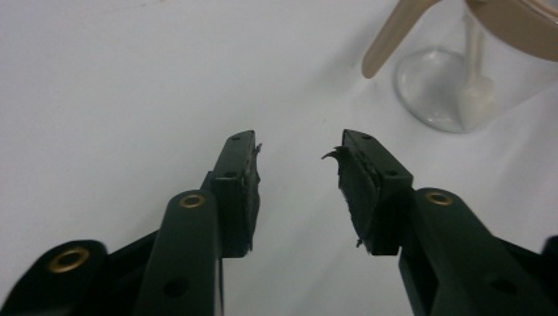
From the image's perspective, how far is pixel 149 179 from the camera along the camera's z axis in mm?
167

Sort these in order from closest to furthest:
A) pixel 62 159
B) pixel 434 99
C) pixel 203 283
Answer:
pixel 203 283 → pixel 62 159 → pixel 434 99

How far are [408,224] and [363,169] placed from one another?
2.0 cm

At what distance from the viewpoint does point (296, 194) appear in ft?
0.573

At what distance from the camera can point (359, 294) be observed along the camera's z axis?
15.7cm

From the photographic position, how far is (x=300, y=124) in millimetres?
193

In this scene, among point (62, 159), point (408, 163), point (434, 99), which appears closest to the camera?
point (62, 159)

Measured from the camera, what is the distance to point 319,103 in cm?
20.1

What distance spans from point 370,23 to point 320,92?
0.281 ft

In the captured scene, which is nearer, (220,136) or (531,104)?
(220,136)

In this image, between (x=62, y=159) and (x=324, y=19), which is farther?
(x=324, y=19)

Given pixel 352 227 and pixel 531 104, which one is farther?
pixel 531 104

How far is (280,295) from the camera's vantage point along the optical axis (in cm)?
15.2

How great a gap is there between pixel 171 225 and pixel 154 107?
0.141 meters

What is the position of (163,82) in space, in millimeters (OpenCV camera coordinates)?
(-78, -51, 193)

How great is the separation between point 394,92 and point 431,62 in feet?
0.154

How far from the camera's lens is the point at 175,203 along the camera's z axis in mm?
73

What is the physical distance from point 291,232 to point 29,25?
0.227 metres

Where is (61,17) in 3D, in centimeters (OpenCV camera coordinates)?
(-15.6, -10.0, 20.2)

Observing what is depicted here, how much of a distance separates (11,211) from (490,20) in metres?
0.256

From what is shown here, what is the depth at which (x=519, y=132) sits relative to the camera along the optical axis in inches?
8.34

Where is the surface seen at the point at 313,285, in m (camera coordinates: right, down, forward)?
(0.019, 0.070, 0.156)

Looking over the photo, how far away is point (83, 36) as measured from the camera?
199mm
